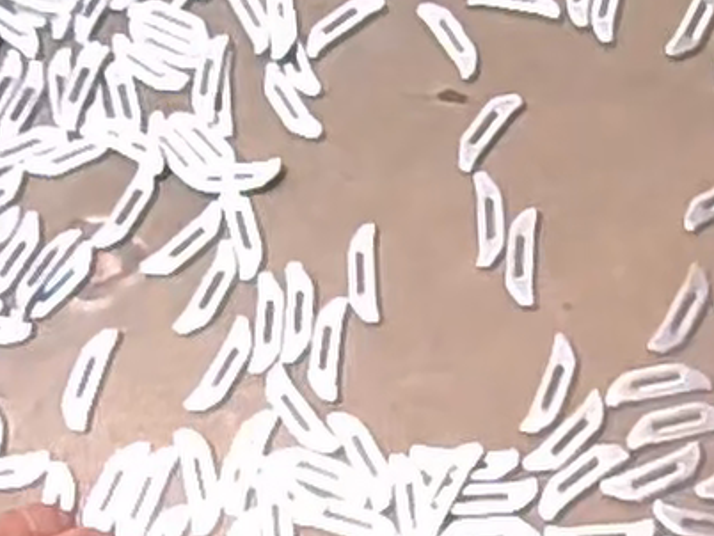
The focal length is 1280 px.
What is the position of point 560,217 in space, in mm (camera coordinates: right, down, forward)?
(71, -18, 449)

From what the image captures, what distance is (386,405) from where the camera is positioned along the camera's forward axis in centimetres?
43.1

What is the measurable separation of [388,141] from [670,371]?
5.08 inches

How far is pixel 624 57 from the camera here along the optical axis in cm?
47.0

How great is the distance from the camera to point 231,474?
0.425m

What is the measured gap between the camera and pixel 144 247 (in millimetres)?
456

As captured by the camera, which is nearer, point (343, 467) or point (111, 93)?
point (343, 467)

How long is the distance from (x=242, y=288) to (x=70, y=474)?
0.084 meters

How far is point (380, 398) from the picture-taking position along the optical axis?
432mm

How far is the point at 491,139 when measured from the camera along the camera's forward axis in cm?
46.1

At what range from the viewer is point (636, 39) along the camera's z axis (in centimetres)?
47.2

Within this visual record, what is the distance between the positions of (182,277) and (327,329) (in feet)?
0.180

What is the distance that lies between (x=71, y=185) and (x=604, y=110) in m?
0.195

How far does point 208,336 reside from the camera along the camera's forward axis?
0.441 metres

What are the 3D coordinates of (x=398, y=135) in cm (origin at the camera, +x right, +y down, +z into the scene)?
(1.5, -4.8, 46.6)

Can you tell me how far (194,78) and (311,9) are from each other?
52 millimetres

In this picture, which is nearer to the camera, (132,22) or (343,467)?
(343,467)

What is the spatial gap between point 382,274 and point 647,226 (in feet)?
0.309

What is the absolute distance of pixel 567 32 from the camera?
0.475 metres

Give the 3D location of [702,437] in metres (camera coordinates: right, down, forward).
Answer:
(0.113, 0.055, 0.420)
